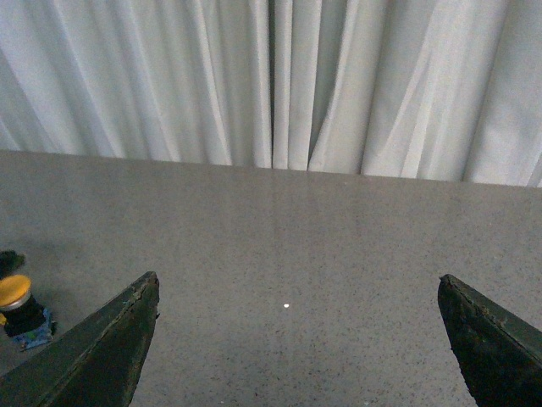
Input: how far up or down should you move the gripper, in its own frame, to line up on the yellow button @ 13,286? Round it.
Output: 16 centimetres down
Input: Lateral shift needed to align the end effector with the yellow button @ 13,286? Round it.
Output: 26 centimetres left
Input: Along the approach axis only, how far from the fingertips to the yellow button @ 13,286? Round it.
Output: around 17 centimetres
